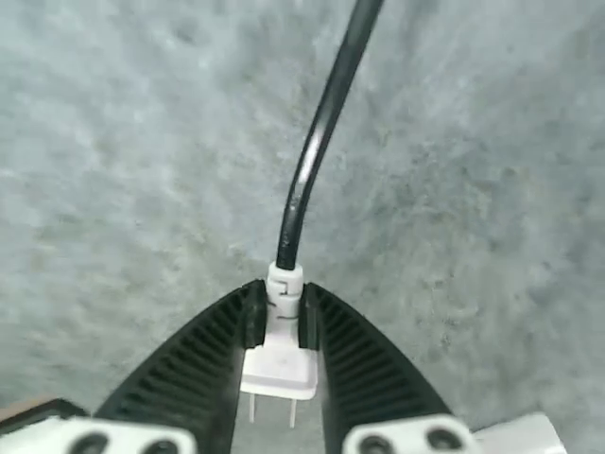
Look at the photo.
How far off is the plug near column 281, row 367 from the spot at pixel column 130, row 111?
Answer:
0.097 metres
From where this photo was taken, how far away is the plug near column 281, row 367?
Answer:
0.131 metres
Please report the distance between the lens and the spot at pixel column 270, row 214.
Answer:
0.161 metres
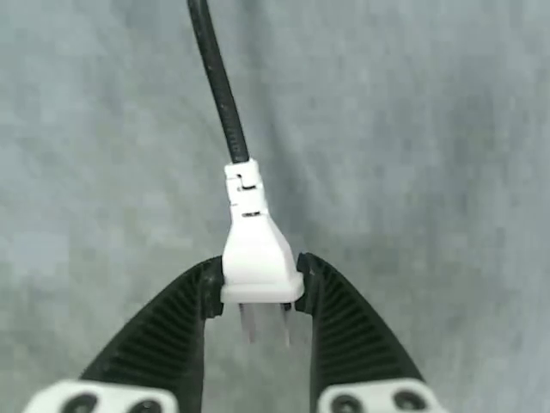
How far off is the spot at pixel column 113, row 132 from the spot at pixel column 107, row 153?
Answer:
0.007 metres
From where this photo was taken, how far away is the spot at pixel column 113, row 132?
Answer:
0.121 metres
Please report the distance between the lens and the spot at pixel column 239, row 317.
Answer:
0.158 metres
